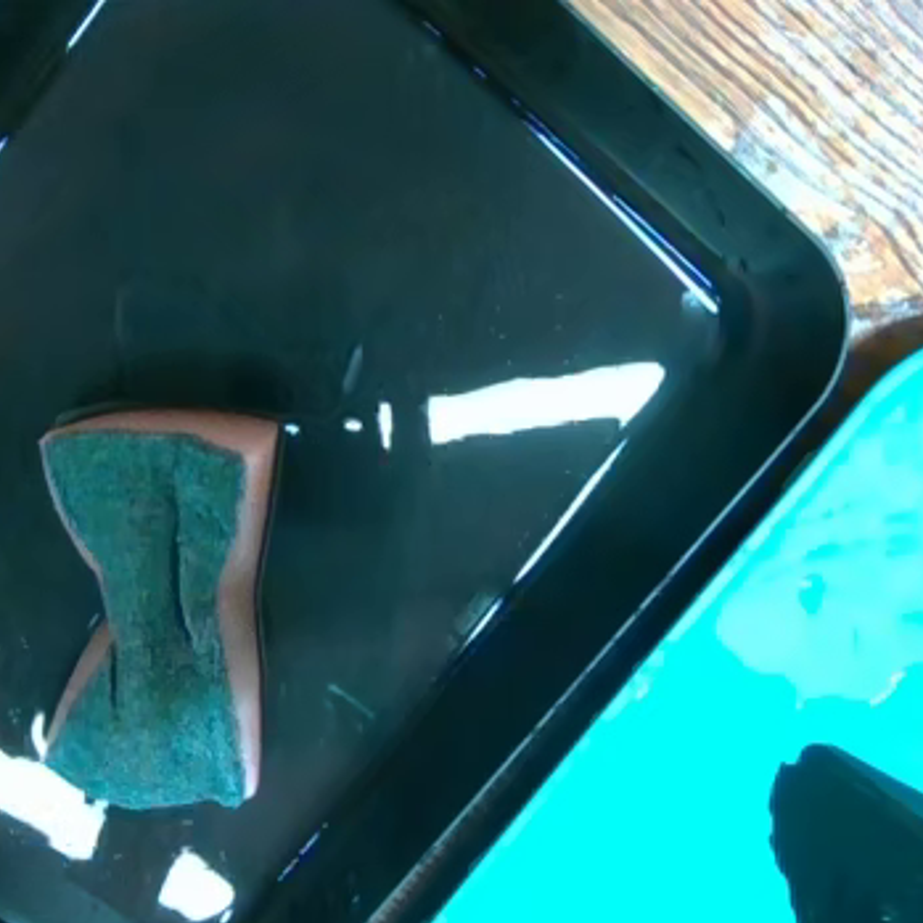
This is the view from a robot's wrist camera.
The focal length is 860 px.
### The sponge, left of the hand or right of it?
Left.

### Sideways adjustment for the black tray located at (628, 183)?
Right 6.5 cm.

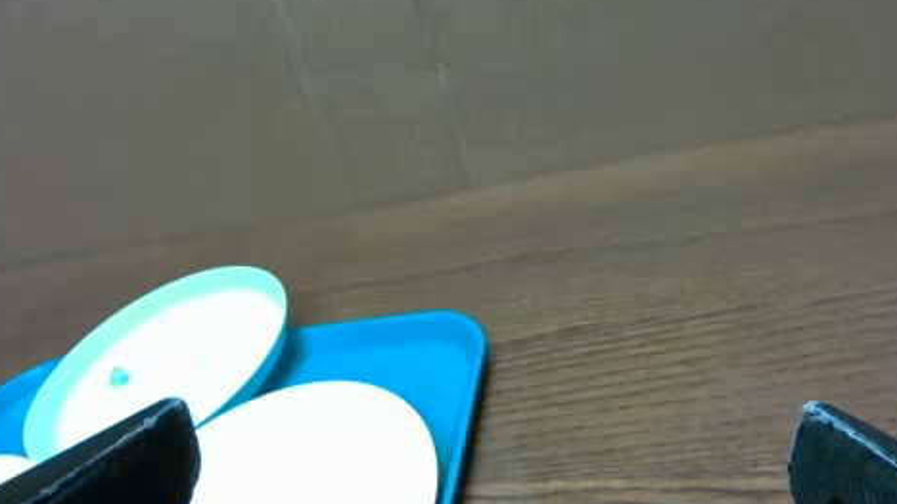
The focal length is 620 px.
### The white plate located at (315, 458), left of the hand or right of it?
Left.

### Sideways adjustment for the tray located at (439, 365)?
Left 3.5 cm.

